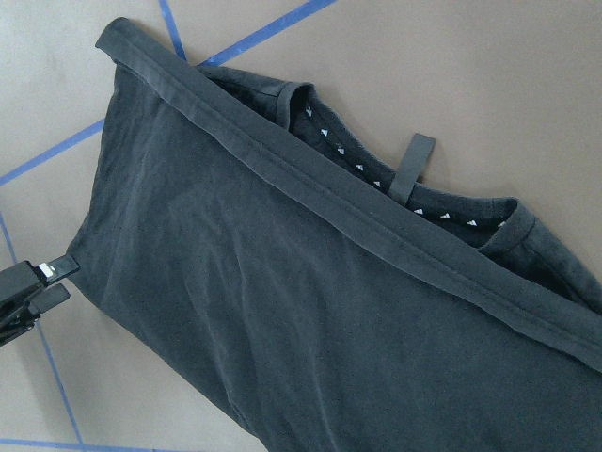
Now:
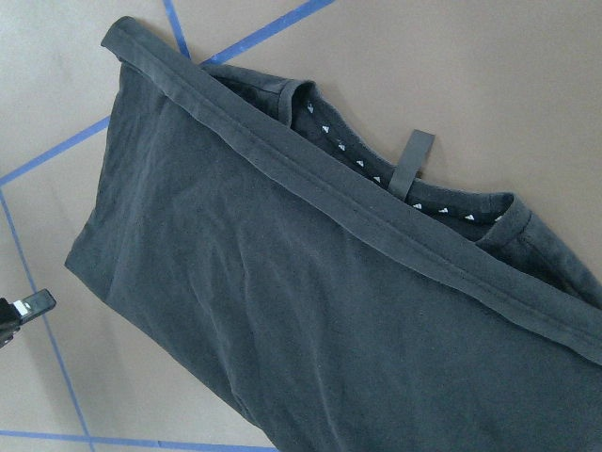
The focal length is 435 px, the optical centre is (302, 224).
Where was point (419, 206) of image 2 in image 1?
[421, 212]
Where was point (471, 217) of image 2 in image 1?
[473, 222]
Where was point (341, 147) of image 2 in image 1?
[341, 151]
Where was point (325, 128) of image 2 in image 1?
[324, 132]
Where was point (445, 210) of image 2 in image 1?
[446, 215]
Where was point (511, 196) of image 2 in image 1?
[514, 201]
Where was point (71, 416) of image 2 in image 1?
[65, 424]
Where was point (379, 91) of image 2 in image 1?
[379, 94]
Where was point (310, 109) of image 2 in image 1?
[309, 112]
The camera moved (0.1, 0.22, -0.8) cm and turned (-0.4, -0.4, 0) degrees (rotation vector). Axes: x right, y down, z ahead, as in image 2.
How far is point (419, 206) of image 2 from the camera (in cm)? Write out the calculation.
In image 1: (421, 212)
Lens distortion: small
With the camera's turn undone = (421, 212) rotated by (0.4, 0.4, 0) degrees = (424, 209)
Shift in x = 424 - 419 = 5 px, too small to triangulate
Depth by eye ≈ 33.3 cm
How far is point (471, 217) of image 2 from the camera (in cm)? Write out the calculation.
In image 1: (473, 222)
Lens distortion: small
With the camera's turn undone = (473, 222) rotated by (0.4, 0.4, 0) degrees = (477, 219)
Shift in x = 477 - 471 = 6 px, too small to triangulate
Depth by eye ≈ 32.2 cm
